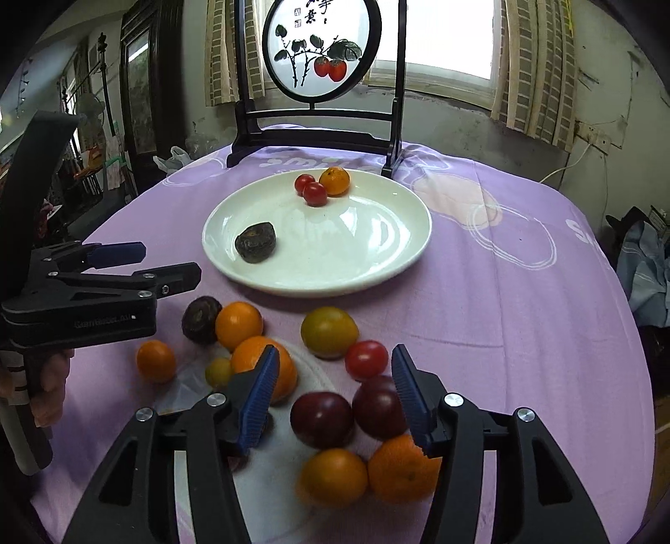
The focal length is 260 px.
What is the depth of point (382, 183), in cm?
33.6
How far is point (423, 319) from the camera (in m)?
0.215
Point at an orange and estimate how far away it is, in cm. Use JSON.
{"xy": [401, 473], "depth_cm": 10.4}
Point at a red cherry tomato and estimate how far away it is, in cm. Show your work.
Position in the image: (366, 359)
Edge pixels: (346, 367), (387, 350)
Size in the image = √((387 − 346)² + (367 − 350)²) = 44 px
Real size ≈ 3.0 cm
Depth = focal length × real size / size in the image = 260 × 3.0 / 44 = 17.7 cm
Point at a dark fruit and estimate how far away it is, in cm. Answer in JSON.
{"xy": [322, 418], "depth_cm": 12.9}
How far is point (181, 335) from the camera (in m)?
0.201
